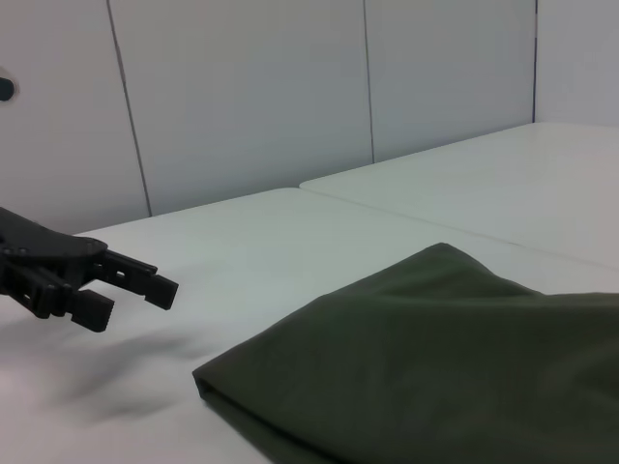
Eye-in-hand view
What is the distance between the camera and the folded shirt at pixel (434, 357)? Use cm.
Roughly 38.6 cm.
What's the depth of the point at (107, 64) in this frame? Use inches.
Roughly 31.0 in.
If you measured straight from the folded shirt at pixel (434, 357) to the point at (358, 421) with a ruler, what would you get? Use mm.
Roughly 84 mm.
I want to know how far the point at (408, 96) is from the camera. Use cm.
Roughly 105.3 cm.
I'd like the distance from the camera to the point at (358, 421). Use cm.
Roughly 32.6 cm.
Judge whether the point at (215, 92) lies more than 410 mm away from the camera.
Yes.
